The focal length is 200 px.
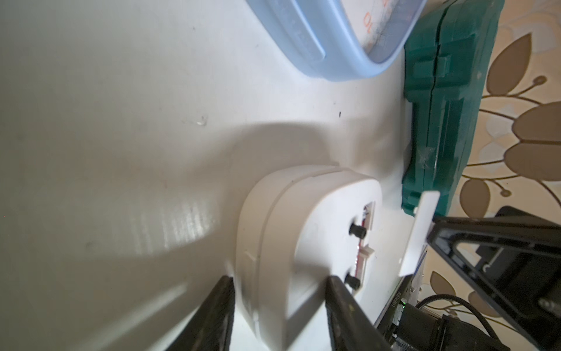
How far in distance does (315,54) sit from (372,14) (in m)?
0.037

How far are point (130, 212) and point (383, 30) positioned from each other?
132 mm

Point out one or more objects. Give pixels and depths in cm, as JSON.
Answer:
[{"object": "thin white plate", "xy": [420, 231], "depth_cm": 14.9}]

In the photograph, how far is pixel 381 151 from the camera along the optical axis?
0.208 m

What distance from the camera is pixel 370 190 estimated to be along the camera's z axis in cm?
10.8

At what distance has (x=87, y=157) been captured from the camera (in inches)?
2.22

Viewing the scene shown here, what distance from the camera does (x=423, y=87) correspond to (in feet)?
0.669

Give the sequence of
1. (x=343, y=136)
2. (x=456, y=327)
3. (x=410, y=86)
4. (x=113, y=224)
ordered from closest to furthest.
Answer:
(x=113, y=224) → (x=343, y=136) → (x=410, y=86) → (x=456, y=327)

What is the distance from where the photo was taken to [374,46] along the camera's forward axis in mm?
93

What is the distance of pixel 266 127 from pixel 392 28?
0.249 ft

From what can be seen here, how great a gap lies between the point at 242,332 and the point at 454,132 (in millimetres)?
292

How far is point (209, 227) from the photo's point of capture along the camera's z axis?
0.289 ft

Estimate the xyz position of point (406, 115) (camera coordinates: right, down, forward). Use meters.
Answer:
(0.157, -0.070, 0.242)

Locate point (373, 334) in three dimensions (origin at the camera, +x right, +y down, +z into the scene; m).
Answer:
(0.029, 0.046, 0.061)

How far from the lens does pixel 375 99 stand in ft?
0.577

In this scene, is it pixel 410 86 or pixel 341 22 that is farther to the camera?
pixel 410 86

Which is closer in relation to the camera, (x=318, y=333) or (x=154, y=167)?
(x=154, y=167)

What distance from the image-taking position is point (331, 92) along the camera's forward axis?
12.2cm
